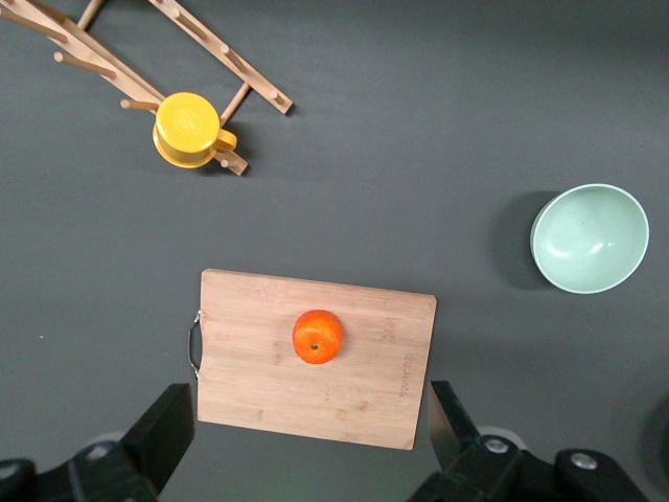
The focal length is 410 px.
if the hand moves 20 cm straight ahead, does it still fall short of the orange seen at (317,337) yes
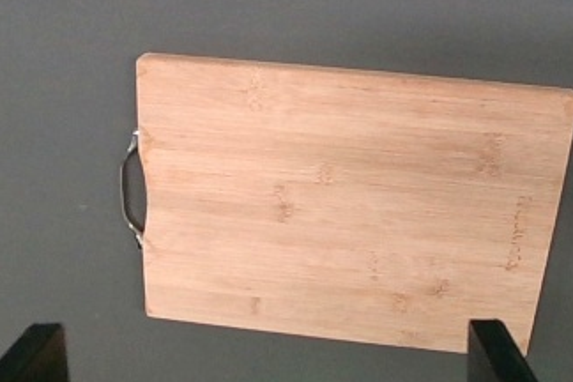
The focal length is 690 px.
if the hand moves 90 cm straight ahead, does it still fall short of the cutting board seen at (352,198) no
